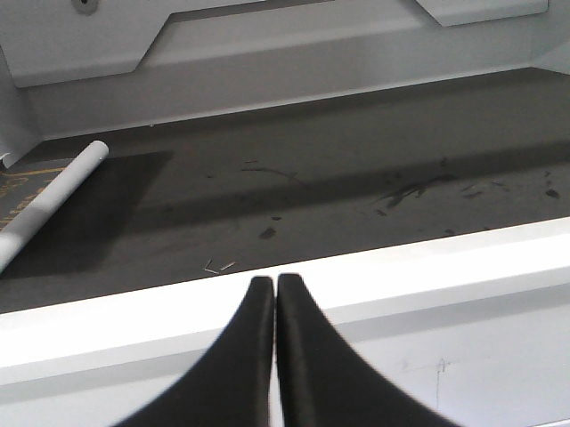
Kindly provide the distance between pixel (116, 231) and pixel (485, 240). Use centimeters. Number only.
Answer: 42.4
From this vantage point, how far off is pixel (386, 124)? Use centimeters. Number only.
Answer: 82.4
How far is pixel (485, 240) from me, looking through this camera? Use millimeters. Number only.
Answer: 400
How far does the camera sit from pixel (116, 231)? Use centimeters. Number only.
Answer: 55.6
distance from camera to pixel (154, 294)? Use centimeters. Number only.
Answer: 38.9
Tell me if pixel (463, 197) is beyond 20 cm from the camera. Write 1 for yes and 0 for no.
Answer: 1
